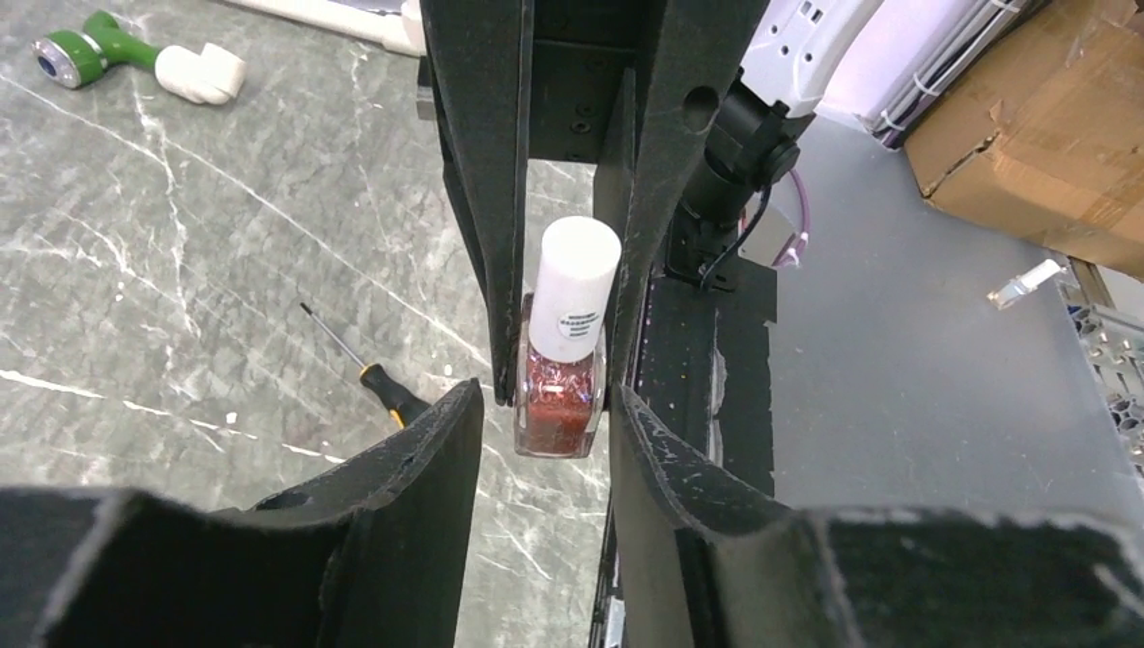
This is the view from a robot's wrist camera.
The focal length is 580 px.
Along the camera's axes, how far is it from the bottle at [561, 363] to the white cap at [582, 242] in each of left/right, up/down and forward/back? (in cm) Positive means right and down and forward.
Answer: (0.4, -2.5, -1.9)
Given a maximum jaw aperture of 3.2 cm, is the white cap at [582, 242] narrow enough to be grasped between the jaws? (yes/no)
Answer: yes
